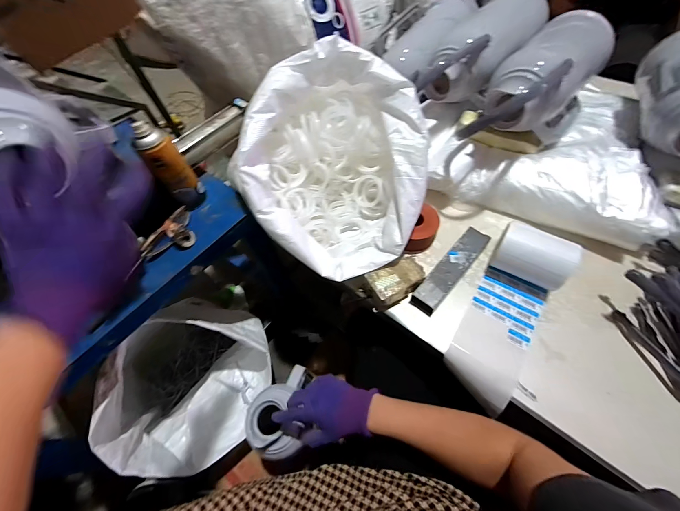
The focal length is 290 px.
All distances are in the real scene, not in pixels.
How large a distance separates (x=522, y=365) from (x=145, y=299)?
653 mm

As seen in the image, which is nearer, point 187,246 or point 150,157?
point 150,157

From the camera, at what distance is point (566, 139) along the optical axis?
595mm

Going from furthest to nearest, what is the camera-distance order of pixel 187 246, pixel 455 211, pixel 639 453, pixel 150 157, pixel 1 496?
pixel 455 211
pixel 187 246
pixel 150 157
pixel 639 453
pixel 1 496

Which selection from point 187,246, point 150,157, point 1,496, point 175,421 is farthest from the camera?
point 175,421

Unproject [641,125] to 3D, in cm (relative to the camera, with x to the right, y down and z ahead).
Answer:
(60.0, -25.8, 57.5)

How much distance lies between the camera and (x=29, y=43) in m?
0.47

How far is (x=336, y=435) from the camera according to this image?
0.45m

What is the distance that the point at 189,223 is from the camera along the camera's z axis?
601mm

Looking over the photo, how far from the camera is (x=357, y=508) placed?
416 millimetres

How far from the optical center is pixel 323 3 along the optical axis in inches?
26.43

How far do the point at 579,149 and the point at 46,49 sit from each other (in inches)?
38.49

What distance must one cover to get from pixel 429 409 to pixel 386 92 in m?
0.55

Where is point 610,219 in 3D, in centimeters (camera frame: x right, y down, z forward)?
(48.2, -6.4, 51.5)

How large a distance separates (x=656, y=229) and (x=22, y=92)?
955mm

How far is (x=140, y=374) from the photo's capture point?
3.000 feet

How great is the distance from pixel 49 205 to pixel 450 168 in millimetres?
614

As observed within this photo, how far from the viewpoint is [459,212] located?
0.65 meters

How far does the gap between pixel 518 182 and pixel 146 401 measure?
1172mm

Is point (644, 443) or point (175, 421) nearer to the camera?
point (644, 443)

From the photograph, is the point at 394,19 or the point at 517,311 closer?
the point at 517,311

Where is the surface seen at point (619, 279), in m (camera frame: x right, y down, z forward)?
(0.502, 0.043, 0.517)

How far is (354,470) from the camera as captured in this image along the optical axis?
0.48 m
